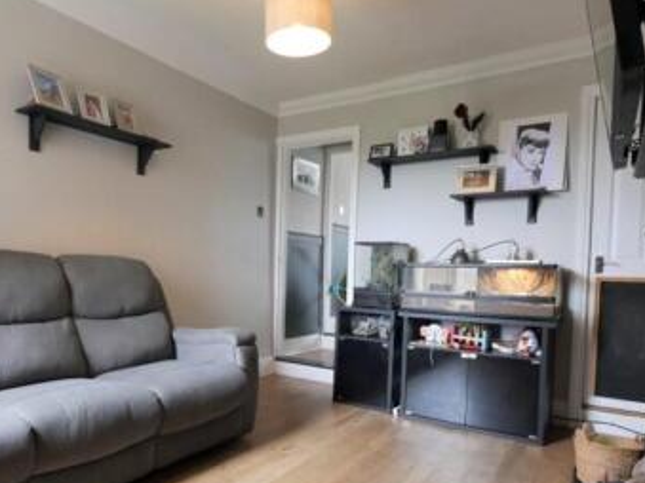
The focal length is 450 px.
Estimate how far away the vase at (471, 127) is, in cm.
313.3
